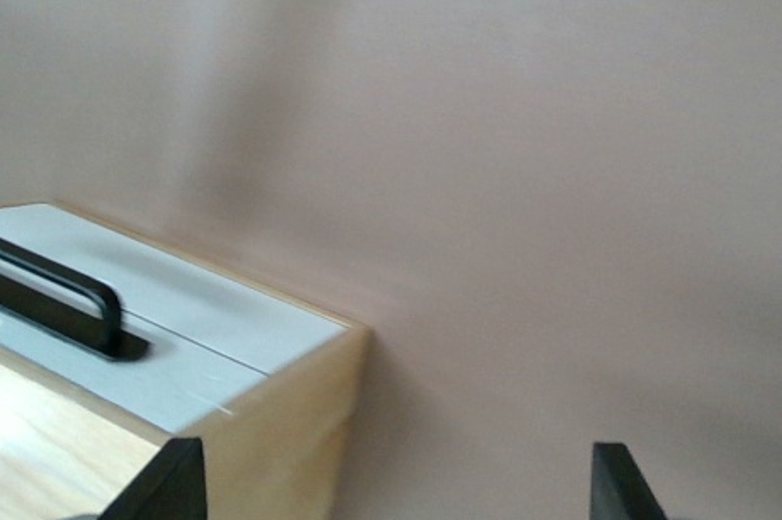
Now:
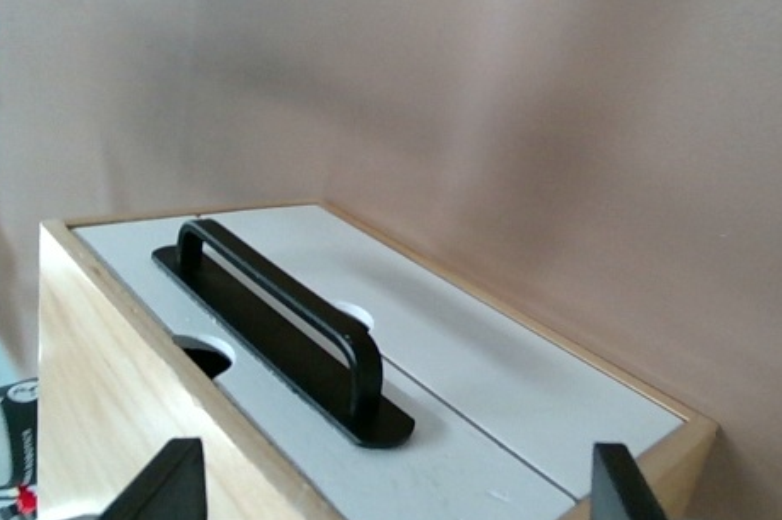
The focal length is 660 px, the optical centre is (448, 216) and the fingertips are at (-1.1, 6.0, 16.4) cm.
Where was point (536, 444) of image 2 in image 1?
[239, 348]
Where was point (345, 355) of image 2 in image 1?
[95, 304]
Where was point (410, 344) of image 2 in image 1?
[143, 299]
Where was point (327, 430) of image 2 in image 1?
[85, 357]
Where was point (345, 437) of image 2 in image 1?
[100, 358]
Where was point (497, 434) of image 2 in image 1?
[211, 345]
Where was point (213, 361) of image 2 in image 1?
out of view
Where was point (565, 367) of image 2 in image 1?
[262, 303]
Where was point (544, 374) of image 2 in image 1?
[247, 309]
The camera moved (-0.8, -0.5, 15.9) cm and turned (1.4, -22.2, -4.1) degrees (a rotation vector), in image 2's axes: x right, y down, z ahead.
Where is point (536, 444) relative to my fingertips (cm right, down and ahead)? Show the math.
In image 1: (239, 348)
Lens distortion: small
Without the rotation = (239, 348) rotated by (-1.4, 22.2, 4.1) degrees = (492, 353)
Disparity in y = 353 − 444 = -91 px
Pixels from centre = 353 − 216 = 137 px
Depth = (focal length × move down − pixels from centre × move ahead) / disparity = (660 × (-0.5) − 137 × 15.9) / (-91) = (-330 − 2178.3) / (-91) = -2508.3 / (-91) = 27.6 cm
Right of the camera = (x − centre x) × depth / focal length = (536 − 448) × 27.6 / 660 = 3.7 cm
Down from the camera = (y − centre y) × depth / focal length = (444 − 216) × 27.6 / 660 = 9.5 cm
Offset = (right, down, depth) − fingertips = (3.7, 9.5, 27.6) − (-1.1, 6.0, 16.4) = (4.8, 3.5, 11.2) cm
Would closing now pinch that exact spot? no
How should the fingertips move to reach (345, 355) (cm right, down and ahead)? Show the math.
In image 1: (95, 304)
Lens distortion: small
Without the rotation = (95, 304) rotated by (-1.4, 22.2, 4.1) degrees = (373, 295)
Disparity in y = 295 − 355 = -60 px
Pixels from centre = 295 − 216 = 79 px
Depth = (focal length × move down − pixels from centre × move ahead) / disparity = (660 × (-0.5) − 79 × 15.9) / (-60) = (-330 − 1256.1) / (-60) = -1586.1 / (-60) = 26.4 cm
Right of the camera = (x − centre x) × depth / focal length = (345 − 448) × 26.4 / 660 = -4.1 cm
Down from the camera = (y − centre y) × depth / focal length = (355 − 216) × 26.4 / 660 = 5.6 cm
Offset = (right, down, depth) − fingertips = (-4.1, 5.6, 26.4) − (-1.1, 6.0, 16.4) = (-3.0, -0.4, 10.0) cm
Would closing now pinch that exact spot? no
